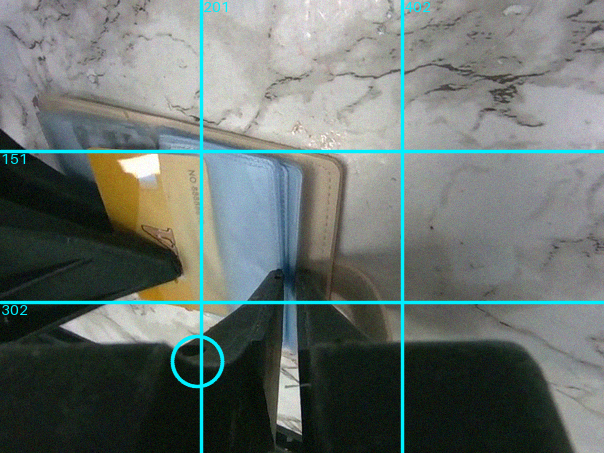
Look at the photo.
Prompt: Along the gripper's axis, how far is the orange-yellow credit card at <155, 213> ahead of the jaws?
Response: 2.8 cm.

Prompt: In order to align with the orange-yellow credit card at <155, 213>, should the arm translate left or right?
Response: Left.

